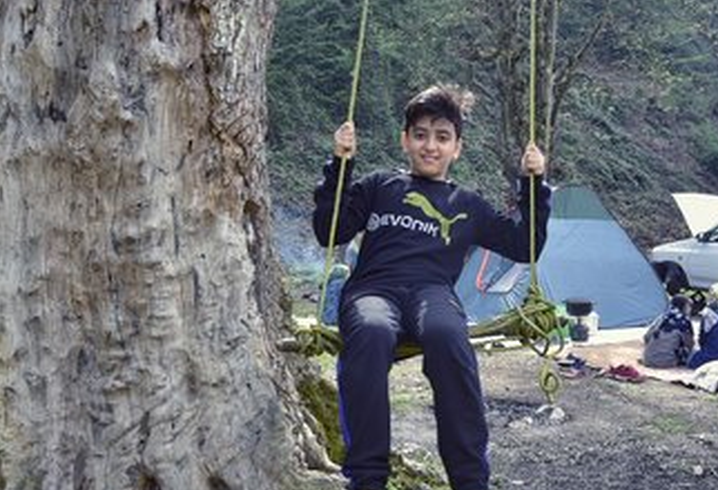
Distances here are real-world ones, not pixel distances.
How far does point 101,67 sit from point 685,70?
2676 cm

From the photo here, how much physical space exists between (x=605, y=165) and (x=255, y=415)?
2080cm

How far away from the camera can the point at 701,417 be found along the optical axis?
24.6 ft

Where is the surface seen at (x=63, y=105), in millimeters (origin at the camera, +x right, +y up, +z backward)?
(-941, 446, -3356)

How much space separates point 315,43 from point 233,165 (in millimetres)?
16029

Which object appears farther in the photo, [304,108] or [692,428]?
[304,108]

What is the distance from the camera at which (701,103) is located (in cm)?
2734

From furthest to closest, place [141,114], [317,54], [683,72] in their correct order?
[683,72], [317,54], [141,114]

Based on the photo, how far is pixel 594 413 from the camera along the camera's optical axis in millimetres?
7767

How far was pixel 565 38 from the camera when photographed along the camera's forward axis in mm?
22289

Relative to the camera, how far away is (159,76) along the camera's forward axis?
338 cm

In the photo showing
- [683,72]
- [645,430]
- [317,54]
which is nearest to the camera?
[645,430]

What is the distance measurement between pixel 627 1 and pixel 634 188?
5.68m

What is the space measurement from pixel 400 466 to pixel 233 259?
1782mm

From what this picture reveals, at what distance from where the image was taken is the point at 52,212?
3390mm

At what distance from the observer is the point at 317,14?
19.3 metres

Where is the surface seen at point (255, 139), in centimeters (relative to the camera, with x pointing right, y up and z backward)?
(-37, 39, -374)

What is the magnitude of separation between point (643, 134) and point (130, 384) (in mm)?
24456

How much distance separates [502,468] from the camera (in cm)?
614

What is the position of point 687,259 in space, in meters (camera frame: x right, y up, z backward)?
(4.97, -0.22, -14.70)

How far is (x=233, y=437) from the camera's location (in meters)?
3.50

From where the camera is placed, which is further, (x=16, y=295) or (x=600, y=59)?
(x=600, y=59)

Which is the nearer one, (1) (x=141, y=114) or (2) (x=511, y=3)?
(1) (x=141, y=114)
